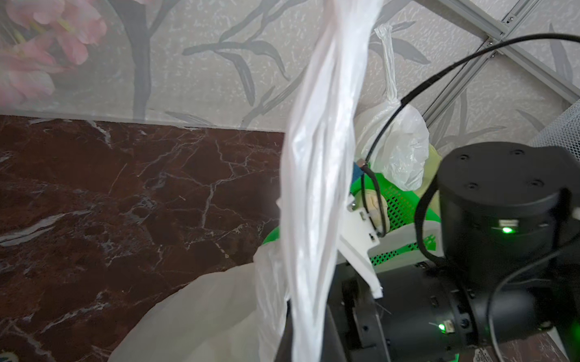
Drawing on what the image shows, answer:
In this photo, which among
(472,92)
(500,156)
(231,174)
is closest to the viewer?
(500,156)

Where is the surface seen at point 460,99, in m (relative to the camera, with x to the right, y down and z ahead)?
(0.537, -0.240, 0.806)

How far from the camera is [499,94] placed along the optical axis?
71.5 cm

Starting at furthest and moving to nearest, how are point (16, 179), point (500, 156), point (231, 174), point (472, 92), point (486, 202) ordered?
1. point (472, 92)
2. point (231, 174)
3. point (16, 179)
4. point (500, 156)
5. point (486, 202)

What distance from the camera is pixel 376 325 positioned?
0.498ft

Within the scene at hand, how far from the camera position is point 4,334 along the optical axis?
28.9 centimetres

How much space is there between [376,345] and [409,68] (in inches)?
28.25

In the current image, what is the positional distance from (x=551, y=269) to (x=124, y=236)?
0.432 m

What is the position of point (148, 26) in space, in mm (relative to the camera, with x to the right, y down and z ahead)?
(-214, -223, 423)

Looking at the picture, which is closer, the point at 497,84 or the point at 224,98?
the point at 224,98

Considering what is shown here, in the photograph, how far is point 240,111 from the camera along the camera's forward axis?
1.979 feet

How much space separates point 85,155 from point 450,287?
1.602ft

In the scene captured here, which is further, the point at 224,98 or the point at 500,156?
the point at 224,98

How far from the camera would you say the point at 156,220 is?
0.410m

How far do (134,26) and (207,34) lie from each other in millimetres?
105

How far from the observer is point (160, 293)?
357mm

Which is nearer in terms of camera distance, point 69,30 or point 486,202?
point 486,202

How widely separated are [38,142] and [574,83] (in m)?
1.054

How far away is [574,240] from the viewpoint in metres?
0.127

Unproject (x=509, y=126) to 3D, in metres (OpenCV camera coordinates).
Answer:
(0.606, -0.140, 0.700)

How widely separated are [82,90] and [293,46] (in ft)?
1.200

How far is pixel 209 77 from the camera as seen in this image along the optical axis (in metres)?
0.519

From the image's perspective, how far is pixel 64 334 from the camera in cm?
30.4
